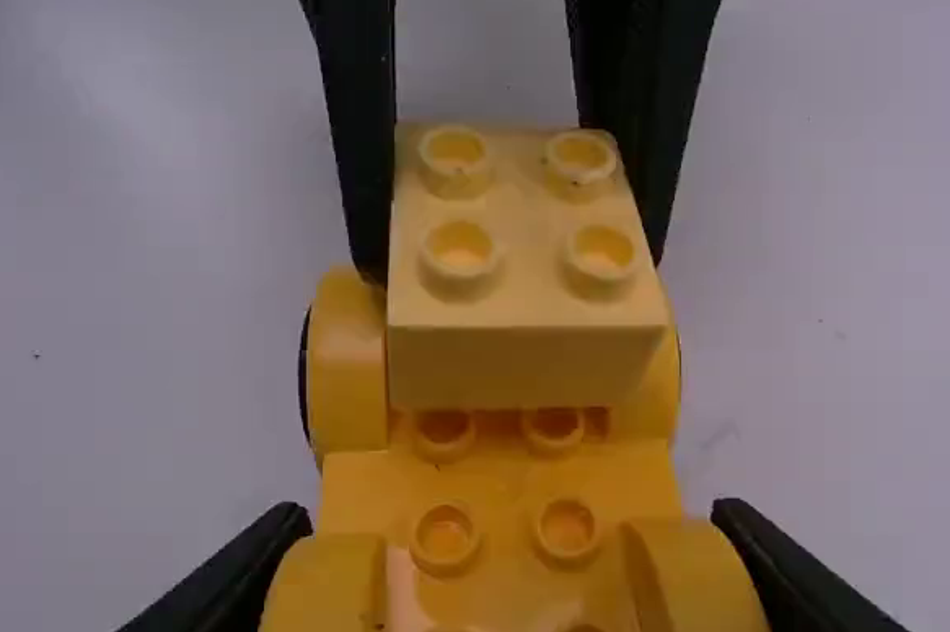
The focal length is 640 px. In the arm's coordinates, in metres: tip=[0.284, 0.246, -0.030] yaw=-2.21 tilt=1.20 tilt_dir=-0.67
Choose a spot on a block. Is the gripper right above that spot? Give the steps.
Block: at (528, 302)
Going straight down, the gripper lands at: (518, 539)
Error right in the picture ≈ -0.001 m
Error up in the picture ≈ 0.013 m
Picture right, in the arm's axes = (cos(yaw), sin(yaw)) = (cos(-2.21), sin(-2.21)) = (-0.597, -0.803)
Picture up, in the arm's axes = (-sin(yaw), cos(yaw)) = (0.803, -0.597)
Move = error right × picture right + error up × picture up = -0.001 × (-0.597, -0.803) + 0.013 × (0.803, -0.597) = (0.011, -0.007) m
New position = tip + move = (0.284, 0.246) + (0.011, -0.007) = (0.295, 0.239) m
Length of the move = √(0.011² + (-0.007)²) = 0.013 m
Lined up (within 0.02 m)? 0.013 < 0.02, so yes
